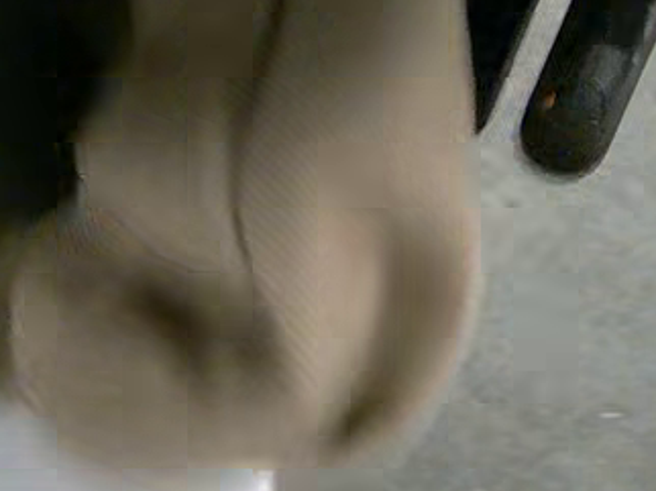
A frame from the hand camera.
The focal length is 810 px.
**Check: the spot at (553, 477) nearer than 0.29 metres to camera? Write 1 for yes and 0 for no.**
0

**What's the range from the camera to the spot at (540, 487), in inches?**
Somewhere near 28.4 inches.

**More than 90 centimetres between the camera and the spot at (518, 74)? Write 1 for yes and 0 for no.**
0

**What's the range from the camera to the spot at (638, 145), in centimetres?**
Estimated at 55.5 centimetres.

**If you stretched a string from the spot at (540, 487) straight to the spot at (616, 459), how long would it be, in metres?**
Around 0.069 metres.

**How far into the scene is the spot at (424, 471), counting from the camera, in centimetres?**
70.2 centimetres or so.

